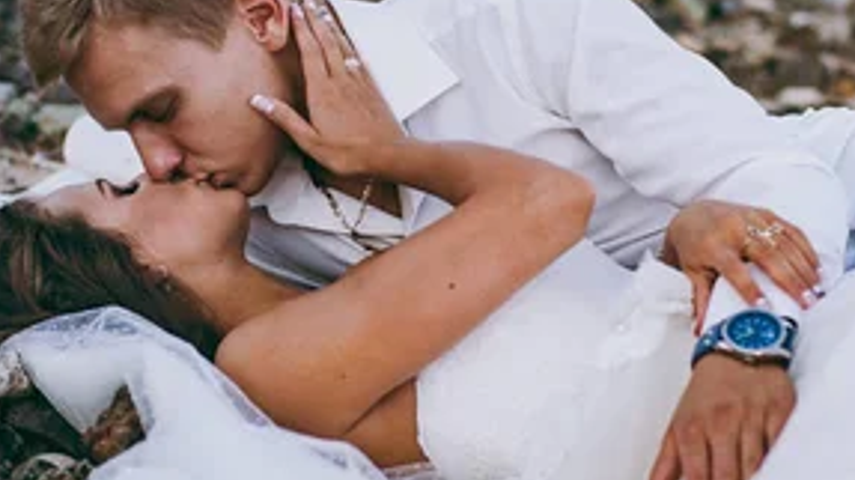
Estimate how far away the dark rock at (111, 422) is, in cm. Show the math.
Opposite edges: (84, 440), (138, 413)
Actual size ≈ 10.2 cm
Size in pixels = √((138 − 84)² + (440 − 413)²) = 60 px
Focal length ≈ 1540 px
Distance from the camera = focal length × actual size / size in pixels = 1540 × 10.2 / 60 = 261.8 cm
